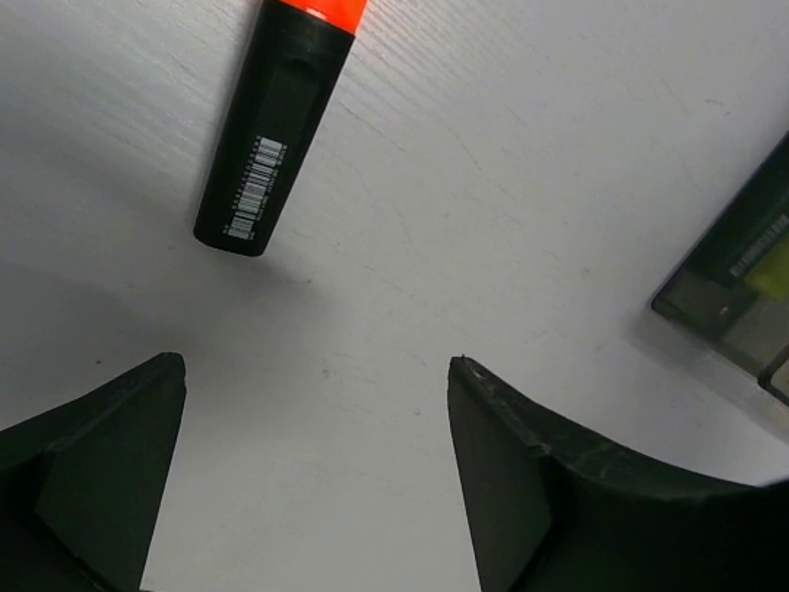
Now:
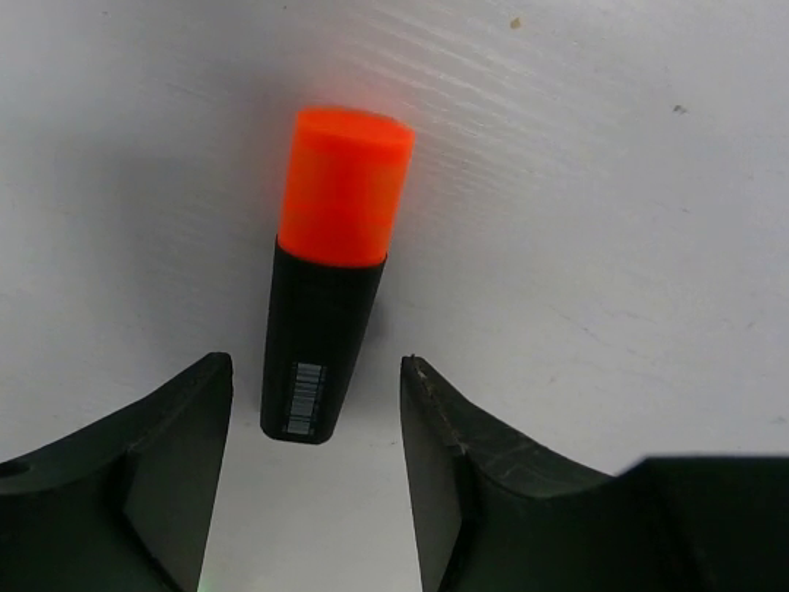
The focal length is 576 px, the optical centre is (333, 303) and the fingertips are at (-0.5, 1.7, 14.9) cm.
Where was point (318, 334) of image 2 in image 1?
[287, 102]
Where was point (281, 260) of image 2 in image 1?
[267, 12]
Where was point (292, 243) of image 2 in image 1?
out of view
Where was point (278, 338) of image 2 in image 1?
[245, 108]
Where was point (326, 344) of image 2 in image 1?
[292, 117]
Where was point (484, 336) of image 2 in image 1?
[400, 157]
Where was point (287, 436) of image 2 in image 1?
[225, 241]
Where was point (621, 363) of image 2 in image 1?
[496, 201]
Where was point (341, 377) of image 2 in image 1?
[293, 166]
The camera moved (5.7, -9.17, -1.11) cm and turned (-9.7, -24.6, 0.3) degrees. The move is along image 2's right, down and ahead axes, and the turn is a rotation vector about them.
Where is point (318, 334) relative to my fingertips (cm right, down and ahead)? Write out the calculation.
In image 1: (287, 102)
Lens distortion: small
Corrected for the turn = (287, 102) rotated by (9.7, 24.6, -0.3) degrees = (549, -35)
Parallax in y = -35 - 334 = -369 px
Pixels from centre = -35 - 303 = -338 px
Depth = (focal length × move down - pixels from centre × move ahead) / parallax = (576 × (-9.17) - (-338) × (-1.11)) / (-369) = (-5281.92 - 375.18) / (-369) = -5657.1 / (-369) = 15.3 cm
Right of the camera = (x - centre x) × depth / focal length = (318 - 333) × 15.3 / 576 = -0.4 cm
Down from the camera = (y - centre y) × depth / focal length = (334 - 303) × 15.3 / 576 = 0.8 cm
From the fingertips = (right, down, depth) - fingertips = (-0.4, 0.8, 15.3) - (-0.5, 1.7, 14.9) = (0.1, -0.9, 0.4) cm
Between the fingers? maybe
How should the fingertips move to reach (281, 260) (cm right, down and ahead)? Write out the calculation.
In image 1: (267, 12)
Lens distortion: small
Corrected for the turn = (267, 12) rotated by (9.7, 24.6, -0.3) degrees = (526, -143)
Parallax in y = -143 - 260 = -403 px
Pixels from centre = -143 - 303 = -446 px
Depth = (focal length × move down - pixels from centre × move ahead) / parallax = (576 × (-9.17) - (-446) × (-1.11)) / (-403) = (-5281.92 - 495.06) / (-403) = -5776.98 / (-403) = 14.3 cm
Right of the camera = (x - centre x) × depth / focal length = (281 - 333) × 14.3 / 576 = -1.3 cm
Down from the camera = (y - centre y) × depth / focal length = (260 - 303) × 14.3 / 576 = -1.1 cm
From the fingertips = (right, down, depth) - fingertips = (-1.3, -1.1, 14.3) - (-0.5, 1.7, 14.9) = (-0.8, -2.8, -0.6) cm
Between the fingers? no
